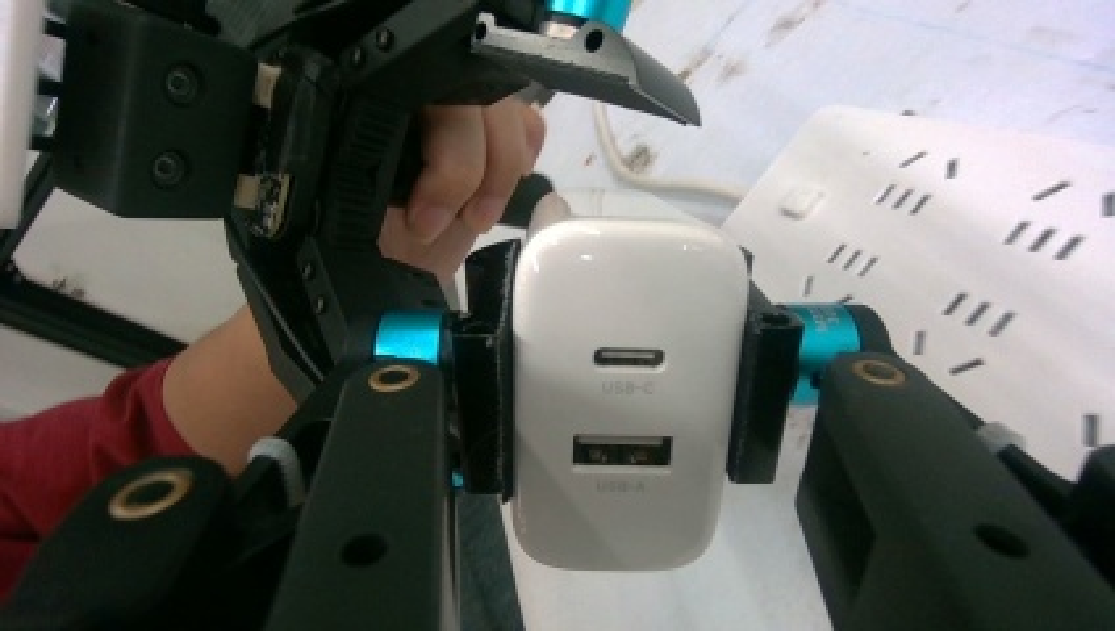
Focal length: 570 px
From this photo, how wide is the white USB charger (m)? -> 0.034
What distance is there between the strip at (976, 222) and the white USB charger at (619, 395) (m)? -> 0.142
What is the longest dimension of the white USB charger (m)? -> 0.059
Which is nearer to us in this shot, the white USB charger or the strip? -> white USB charger
